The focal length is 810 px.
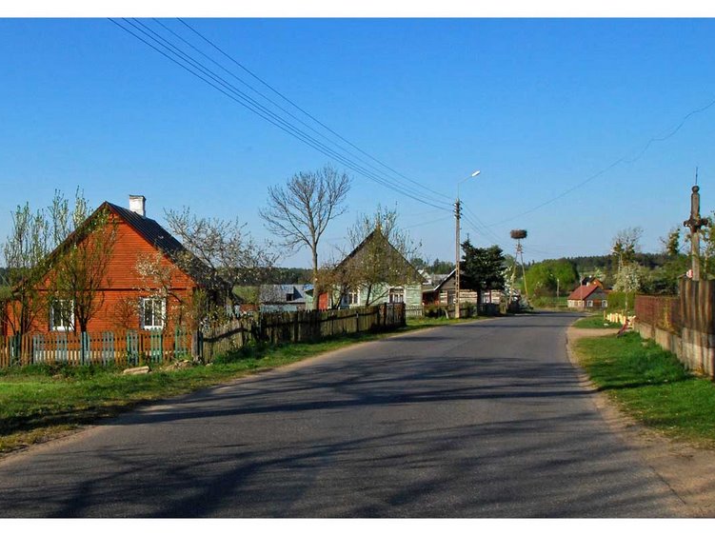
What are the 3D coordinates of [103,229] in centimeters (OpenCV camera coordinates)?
(-769, -115, 2478)

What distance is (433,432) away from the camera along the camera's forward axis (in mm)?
9640

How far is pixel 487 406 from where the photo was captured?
11965 mm

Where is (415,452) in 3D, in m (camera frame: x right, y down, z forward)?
(0.60, 1.90, 8.37)

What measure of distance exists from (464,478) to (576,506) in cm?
122

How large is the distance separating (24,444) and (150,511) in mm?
3873

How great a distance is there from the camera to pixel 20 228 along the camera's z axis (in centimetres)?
2314

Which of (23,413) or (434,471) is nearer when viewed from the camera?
(434,471)

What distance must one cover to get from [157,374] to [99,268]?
8955mm

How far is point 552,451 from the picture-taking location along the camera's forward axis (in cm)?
854

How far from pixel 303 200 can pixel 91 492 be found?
36.4 metres

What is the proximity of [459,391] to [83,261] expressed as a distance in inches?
555

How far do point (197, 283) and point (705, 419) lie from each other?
57.2 feet

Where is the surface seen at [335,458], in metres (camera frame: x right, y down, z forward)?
(-0.22, 1.89, 8.09)

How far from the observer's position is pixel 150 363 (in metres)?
20.7

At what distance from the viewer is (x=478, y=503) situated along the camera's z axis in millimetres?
6292

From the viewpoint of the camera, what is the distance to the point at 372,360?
20.6m

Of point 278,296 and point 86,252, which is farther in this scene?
point 278,296

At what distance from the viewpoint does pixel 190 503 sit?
6.36 meters

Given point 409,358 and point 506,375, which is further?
point 409,358

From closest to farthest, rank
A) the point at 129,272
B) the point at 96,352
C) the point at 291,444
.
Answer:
the point at 291,444 → the point at 96,352 → the point at 129,272

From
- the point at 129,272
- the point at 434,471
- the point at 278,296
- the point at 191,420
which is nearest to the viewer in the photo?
the point at 434,471

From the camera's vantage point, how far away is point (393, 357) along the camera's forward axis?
2136 centimetres
